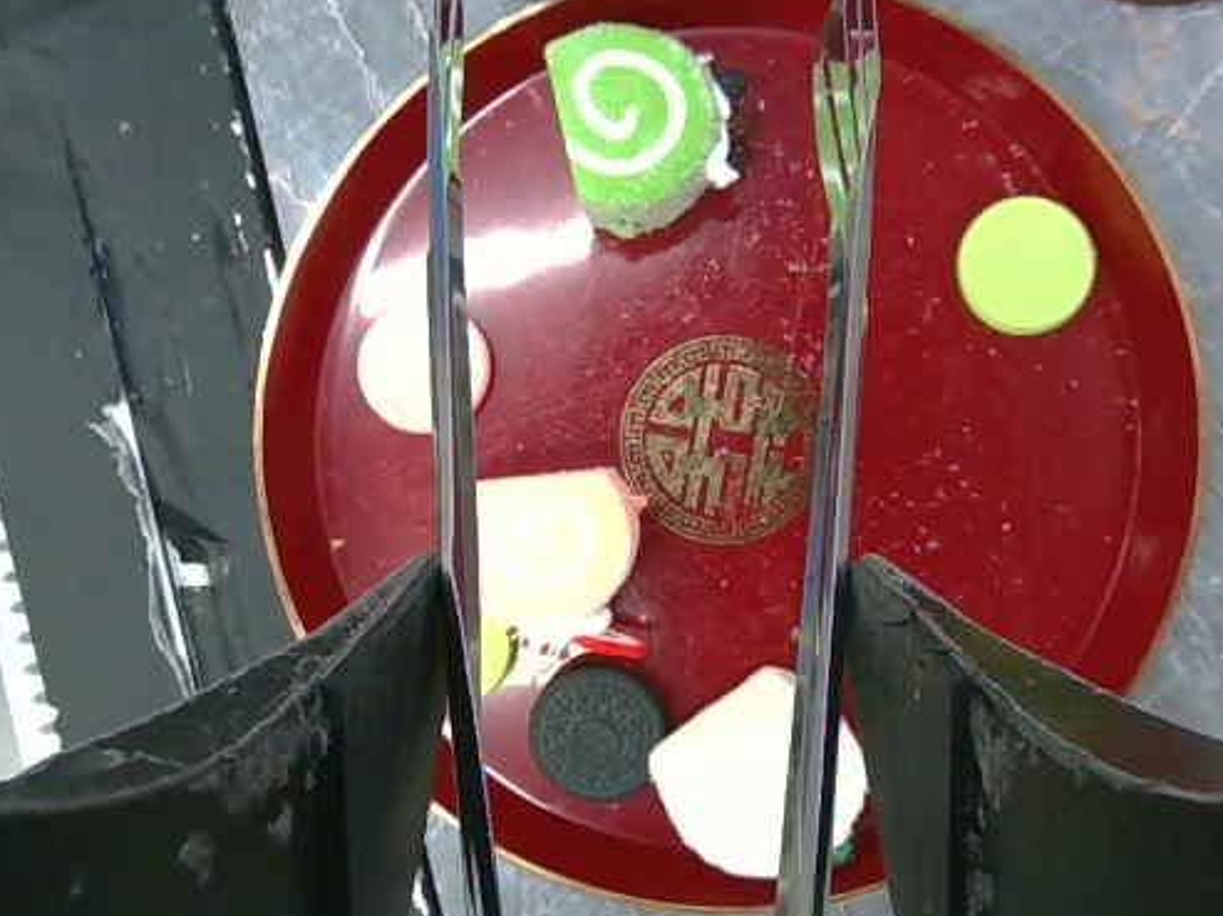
Determine the physical width of the green swirl roll. (in m)
Answer:
0.052
